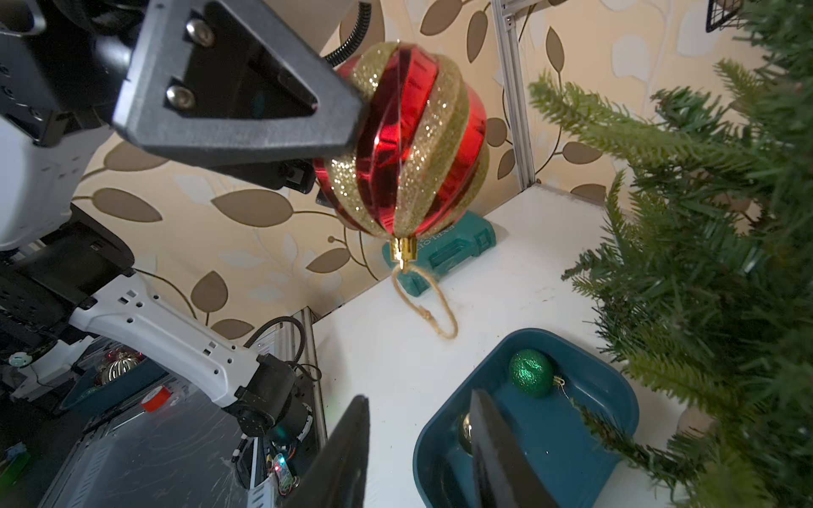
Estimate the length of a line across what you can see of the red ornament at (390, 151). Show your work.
Physical size ≈ 6.2 cm
Endpoints: (335, 209), (462, 78)
Size in the image = √((462 - 335)² + (209 - 78)²) = 182 px
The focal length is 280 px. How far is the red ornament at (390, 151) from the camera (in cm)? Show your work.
Distance = focal length · physical size / size in the image = 280 · 6.2 / 182 = 9.5 cm
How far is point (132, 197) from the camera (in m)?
0.55
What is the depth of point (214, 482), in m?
0.49
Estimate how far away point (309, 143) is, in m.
0.09
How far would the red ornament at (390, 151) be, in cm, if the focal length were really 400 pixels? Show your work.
Distance = focal length · physical size / size in the image = 400 · 6.2 / 182 = 13.6 cm
